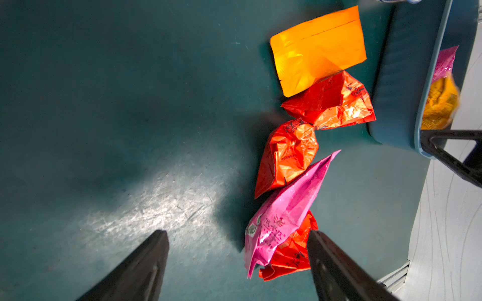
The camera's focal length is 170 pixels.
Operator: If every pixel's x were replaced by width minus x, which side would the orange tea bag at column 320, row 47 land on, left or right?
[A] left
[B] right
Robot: A
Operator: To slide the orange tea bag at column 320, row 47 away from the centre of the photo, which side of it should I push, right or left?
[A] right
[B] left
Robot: B
